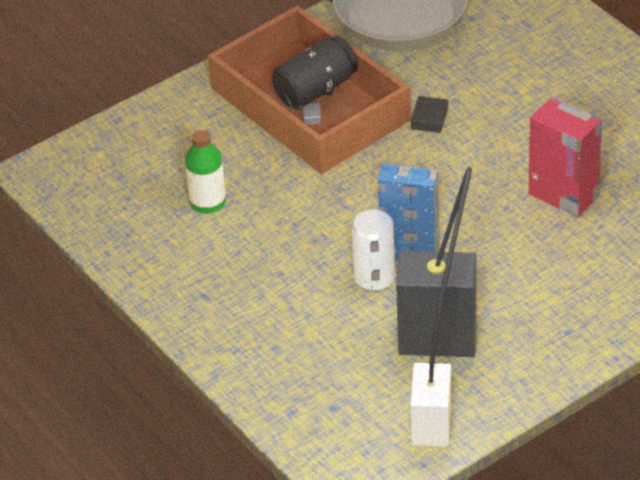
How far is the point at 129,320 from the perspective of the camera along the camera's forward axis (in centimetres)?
397.1

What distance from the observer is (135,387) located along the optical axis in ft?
16.226

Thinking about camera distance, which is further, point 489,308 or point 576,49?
point 576,49

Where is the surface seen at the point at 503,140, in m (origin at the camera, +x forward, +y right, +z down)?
(4.224, 0.310, -0.168)

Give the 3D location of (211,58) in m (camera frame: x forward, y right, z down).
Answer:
(4.298, -0.187, -0.312)

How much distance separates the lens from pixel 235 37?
5.712 metres

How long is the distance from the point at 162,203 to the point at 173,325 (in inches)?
11.18

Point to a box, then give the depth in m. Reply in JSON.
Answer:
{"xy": [429, 114], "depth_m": 4.246}

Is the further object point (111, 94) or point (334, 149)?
point (111, 94)

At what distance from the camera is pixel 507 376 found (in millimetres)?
3837

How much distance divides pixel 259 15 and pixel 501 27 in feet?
4.631

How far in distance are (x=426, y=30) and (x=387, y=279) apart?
64.2 cm

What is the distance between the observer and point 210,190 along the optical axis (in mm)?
4093

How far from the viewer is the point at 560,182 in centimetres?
405.5

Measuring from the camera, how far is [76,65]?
18.588ft

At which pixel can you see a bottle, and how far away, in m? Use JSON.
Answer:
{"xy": [205, 174], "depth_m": 4.066}

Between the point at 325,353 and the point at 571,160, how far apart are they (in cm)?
51.1

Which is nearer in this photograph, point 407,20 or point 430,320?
point 430,320

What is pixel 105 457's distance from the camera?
4.818 meters
